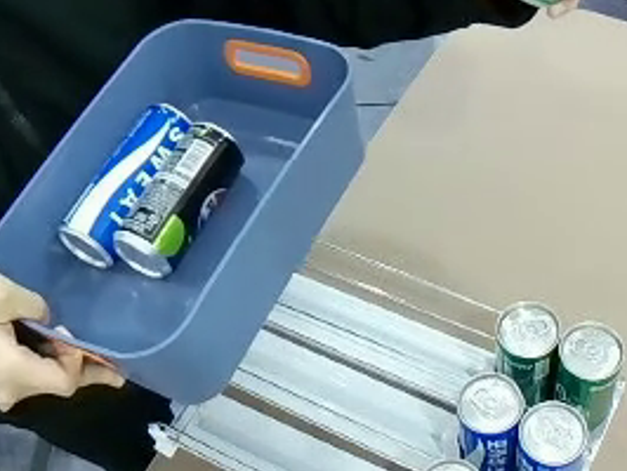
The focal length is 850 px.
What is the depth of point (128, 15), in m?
0.680
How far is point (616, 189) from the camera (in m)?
0.903
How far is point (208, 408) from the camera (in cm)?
80.8
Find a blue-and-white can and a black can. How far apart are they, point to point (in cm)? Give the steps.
Blue-and-white can: pixel (88, 229), depth ≈ 58.6 cm
Black can: pixel (187, 189), depth ≈ 59.6 cm
Difference in the image plane ≈ 7.9 cm
Depth difference = 59.6 − 58.6 = 1.0 cm
Straight-line distance = √(difference in the image plane² + depth difference²) = √(7.9² + 1.0²) = 8.0 cm
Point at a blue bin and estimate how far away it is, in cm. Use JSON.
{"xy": [177, 335], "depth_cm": 51.9}
